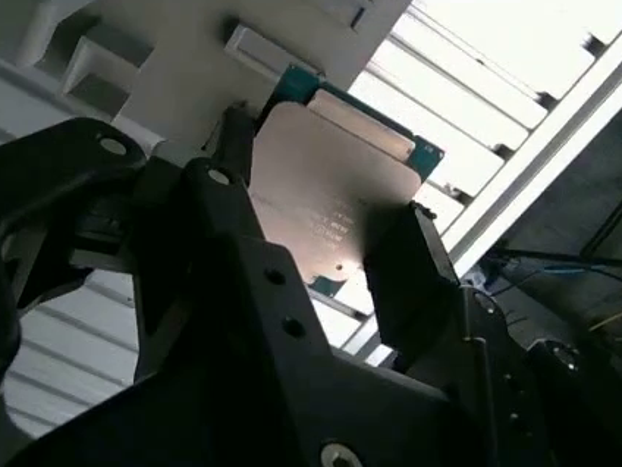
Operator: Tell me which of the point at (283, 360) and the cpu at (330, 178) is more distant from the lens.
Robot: Probably the cpu at (330, 178).
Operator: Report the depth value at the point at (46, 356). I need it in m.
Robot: About 0.450 m.
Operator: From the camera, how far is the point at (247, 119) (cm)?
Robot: I'd say 13.9 cm.
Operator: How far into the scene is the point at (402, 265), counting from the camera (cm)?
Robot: Somewhere near 14.2 cm.
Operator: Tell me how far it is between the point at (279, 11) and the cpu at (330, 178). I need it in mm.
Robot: ~206 mm
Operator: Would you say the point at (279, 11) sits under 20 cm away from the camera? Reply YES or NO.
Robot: NO.
